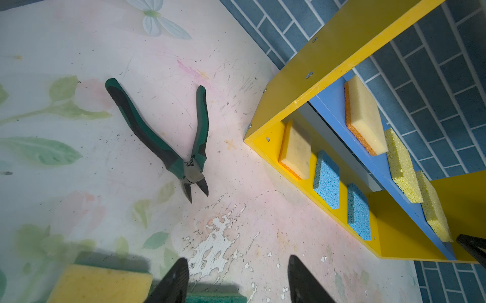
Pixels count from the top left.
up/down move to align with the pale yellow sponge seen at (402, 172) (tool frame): 4.5cm down.
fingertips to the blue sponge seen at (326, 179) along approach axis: 28.0cm.
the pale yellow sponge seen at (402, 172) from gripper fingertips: 33.1cm.
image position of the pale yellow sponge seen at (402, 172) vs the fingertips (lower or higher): Higher.
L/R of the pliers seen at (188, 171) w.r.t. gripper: Left.
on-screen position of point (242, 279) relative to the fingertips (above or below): Below.
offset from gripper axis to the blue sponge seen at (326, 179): 21.7cm right; 12.0cm down.
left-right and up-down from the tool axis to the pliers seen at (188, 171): 6.2cm left; 2.0cm down.
